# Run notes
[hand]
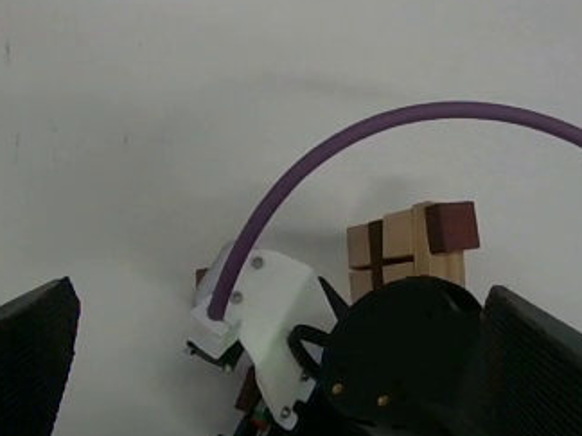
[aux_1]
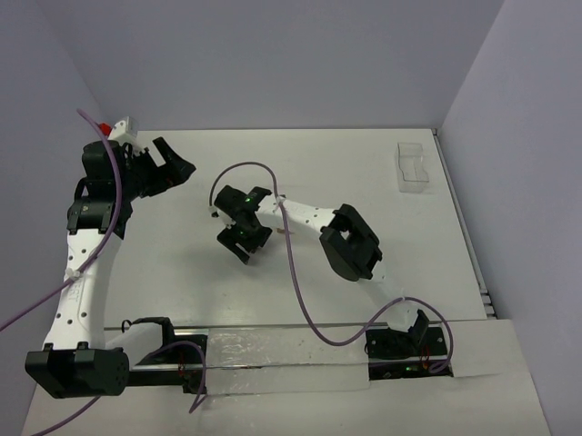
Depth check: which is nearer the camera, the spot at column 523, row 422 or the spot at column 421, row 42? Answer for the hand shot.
spot at column 523, row 422

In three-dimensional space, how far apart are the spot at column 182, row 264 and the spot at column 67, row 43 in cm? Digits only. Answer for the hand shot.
15.4

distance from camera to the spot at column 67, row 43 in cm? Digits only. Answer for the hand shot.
43.2

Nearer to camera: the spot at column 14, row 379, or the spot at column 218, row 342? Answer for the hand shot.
spot at column 14, row 379

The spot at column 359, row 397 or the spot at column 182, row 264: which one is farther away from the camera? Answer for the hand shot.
spot at column 182, row 264

